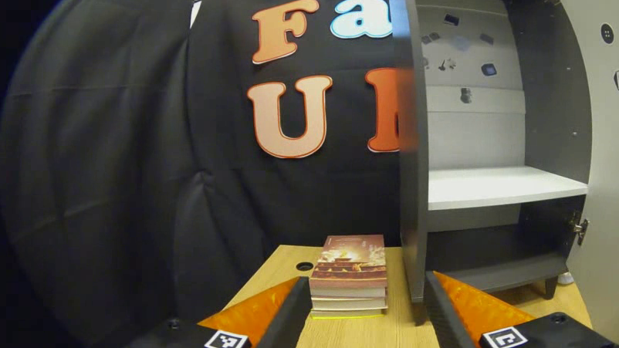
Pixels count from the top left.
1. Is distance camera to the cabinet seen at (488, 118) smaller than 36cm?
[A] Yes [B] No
B
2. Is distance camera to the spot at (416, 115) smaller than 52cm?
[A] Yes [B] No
A
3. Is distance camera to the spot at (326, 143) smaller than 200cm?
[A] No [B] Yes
B
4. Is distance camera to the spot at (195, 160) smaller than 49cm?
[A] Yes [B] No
B
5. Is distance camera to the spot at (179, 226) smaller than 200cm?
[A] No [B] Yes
B
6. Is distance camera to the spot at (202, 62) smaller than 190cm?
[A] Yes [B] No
A
